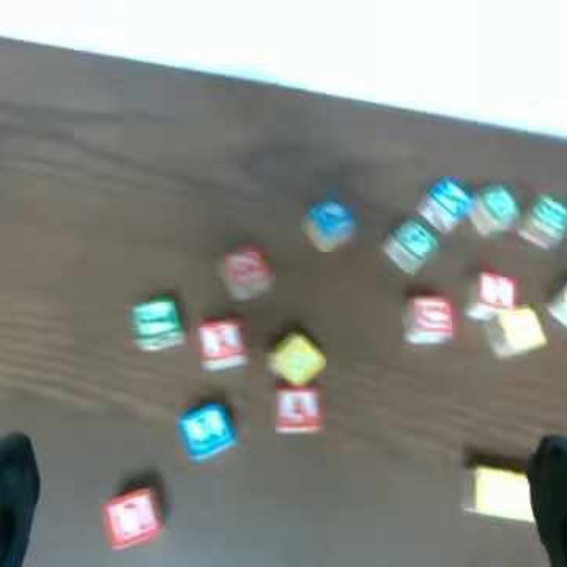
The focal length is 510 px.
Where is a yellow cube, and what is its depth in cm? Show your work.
Location: (295, 361)
Edges: (279, 344), (312, 377)
Size in pixels = √((312 - 279)² + (377 - 344)²) = 47 px
Actual size ≈ 3.6 cm
Distance = focal length × actual size / size in pixels = 510 × 3.6 / 47 = 39.1 cm
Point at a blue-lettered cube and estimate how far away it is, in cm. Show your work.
Location: (449, 202)
Edges: (430, 190), (461, 218)
Size in pixels = √((461 - 430)² + (218 - 190)²) = 42 px
Actual size ≈ 3.8 cm
Distance = focal length × actual size / size in pixels = 510 × 3.8 / 42 = 46.1 cm
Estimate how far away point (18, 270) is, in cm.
43.2
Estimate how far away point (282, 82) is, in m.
0.531
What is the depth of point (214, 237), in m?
0.459
